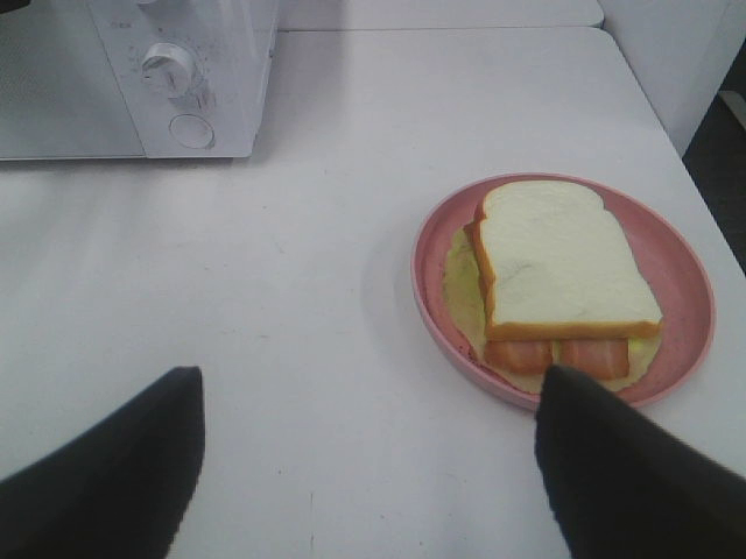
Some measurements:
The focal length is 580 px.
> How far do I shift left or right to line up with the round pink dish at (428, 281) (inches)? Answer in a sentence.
Compared with the fingertips, the round pink dish at (428, 281) sits off to the side by 2 inches to the right.
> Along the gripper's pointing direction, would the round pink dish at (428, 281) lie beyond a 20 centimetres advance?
yep
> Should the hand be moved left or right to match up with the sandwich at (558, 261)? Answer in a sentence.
With respect to the fingers, the sandwich at (558, 261) is located on the right.
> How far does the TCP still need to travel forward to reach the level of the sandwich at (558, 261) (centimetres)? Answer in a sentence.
To be level with the sandwich at (558, 261), the gripper must still advance 26 centimetres.
